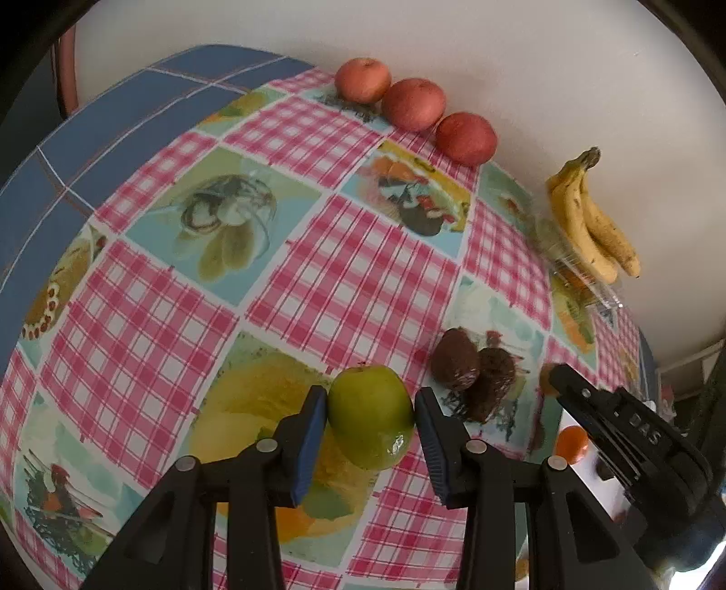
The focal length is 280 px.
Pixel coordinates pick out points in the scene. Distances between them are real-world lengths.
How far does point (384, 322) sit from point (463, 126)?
0.258m

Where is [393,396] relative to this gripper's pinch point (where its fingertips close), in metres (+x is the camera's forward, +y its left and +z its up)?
(-0.019, -0.011, 0.003)

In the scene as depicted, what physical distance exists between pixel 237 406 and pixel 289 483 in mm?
93

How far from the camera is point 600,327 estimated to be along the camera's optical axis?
316mm

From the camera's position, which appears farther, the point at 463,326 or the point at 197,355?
the point at 463,326

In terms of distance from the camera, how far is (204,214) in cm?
16.7

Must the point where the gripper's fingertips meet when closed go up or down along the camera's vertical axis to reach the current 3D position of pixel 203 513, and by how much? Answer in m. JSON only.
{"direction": "down", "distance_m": 0.016}

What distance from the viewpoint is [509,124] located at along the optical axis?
0.956ft

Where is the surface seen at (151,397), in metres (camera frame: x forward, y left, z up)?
(0.121, 0.125, -0.045)

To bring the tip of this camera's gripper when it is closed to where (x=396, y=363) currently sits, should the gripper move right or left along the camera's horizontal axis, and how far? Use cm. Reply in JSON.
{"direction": "right", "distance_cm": 1.9}

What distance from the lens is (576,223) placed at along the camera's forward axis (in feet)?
0.753

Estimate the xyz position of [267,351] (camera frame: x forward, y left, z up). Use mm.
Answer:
(156, 59, -19)

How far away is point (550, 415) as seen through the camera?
197 millimetres

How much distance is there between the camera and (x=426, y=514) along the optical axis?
0.502 ft

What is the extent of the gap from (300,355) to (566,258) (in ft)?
1.008

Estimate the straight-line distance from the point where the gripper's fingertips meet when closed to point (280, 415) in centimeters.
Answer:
5.6

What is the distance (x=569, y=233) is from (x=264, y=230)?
304 mm

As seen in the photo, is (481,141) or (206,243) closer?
(206,243)

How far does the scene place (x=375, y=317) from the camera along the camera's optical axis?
18.8 cm

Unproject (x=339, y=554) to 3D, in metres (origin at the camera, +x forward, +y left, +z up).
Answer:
(0.126, 0.017, -0.145)

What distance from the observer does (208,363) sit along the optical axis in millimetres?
141

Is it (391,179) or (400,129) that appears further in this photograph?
(400,129)

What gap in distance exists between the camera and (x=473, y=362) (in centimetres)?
17.3

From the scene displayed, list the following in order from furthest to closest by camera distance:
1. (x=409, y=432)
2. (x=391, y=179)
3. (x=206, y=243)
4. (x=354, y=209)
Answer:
(x=391, y=179) > (x=354, y=209) > (x=206, y=243) > (x=409, y=432)

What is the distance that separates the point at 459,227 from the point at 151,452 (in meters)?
0.301

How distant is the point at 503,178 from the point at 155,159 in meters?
0.433

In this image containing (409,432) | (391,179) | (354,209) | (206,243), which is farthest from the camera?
(391,179)
